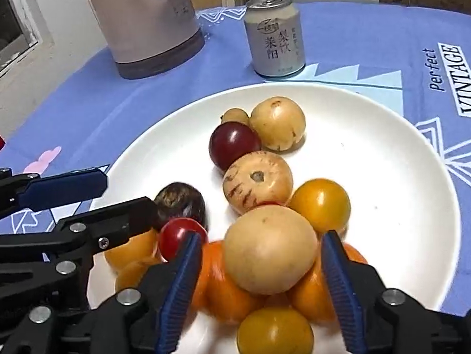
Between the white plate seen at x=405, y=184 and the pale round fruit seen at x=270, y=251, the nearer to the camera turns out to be the pale round fruit.
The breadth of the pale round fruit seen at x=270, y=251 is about 43mm.
